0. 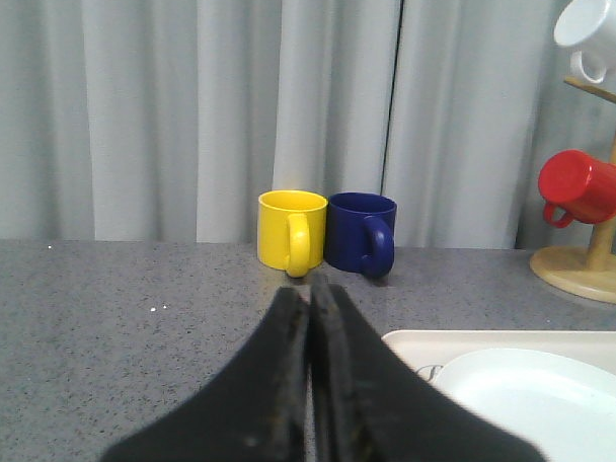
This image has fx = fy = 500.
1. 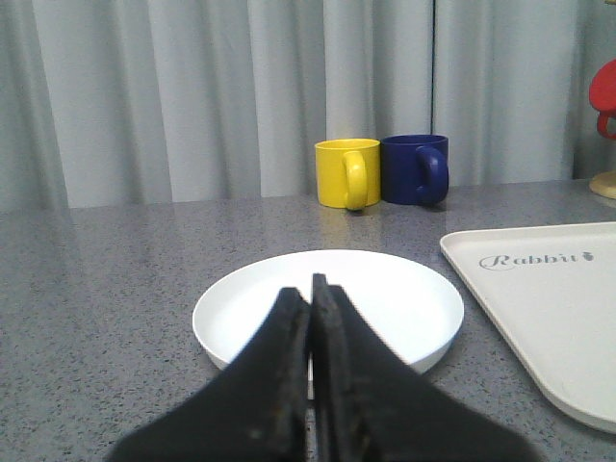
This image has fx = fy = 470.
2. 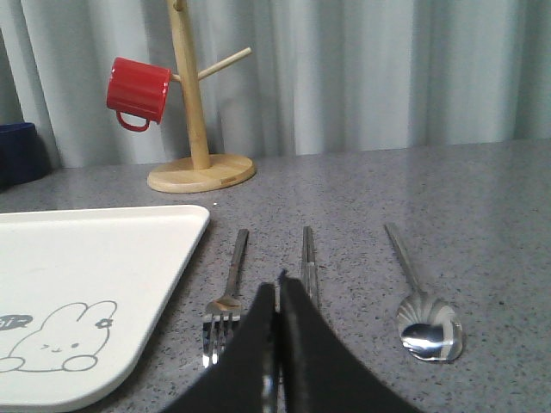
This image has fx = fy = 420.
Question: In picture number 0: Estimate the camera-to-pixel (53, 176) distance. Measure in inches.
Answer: 27.3

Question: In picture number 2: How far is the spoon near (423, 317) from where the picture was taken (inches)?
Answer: 10.6

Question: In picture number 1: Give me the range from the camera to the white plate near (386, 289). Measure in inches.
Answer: 15.0

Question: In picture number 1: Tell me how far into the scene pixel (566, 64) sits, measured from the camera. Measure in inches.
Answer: 25.5

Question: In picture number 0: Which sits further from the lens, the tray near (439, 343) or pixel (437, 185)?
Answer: pixel (437, 185)

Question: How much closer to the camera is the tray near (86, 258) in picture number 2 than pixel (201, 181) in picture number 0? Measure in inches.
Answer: 11.4

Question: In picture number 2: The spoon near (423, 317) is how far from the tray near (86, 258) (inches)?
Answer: 11.4

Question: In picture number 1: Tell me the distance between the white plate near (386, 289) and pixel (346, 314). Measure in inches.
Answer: 11.3

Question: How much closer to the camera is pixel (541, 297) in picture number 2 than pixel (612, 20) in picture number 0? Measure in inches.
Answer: 7.8

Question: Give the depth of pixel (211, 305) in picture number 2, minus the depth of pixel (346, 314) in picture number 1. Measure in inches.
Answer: 6.7

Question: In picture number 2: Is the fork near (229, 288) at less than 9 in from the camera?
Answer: No.

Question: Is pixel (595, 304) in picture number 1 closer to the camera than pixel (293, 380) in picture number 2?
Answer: No.

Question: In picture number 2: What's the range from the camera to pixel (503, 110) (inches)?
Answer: 25.3

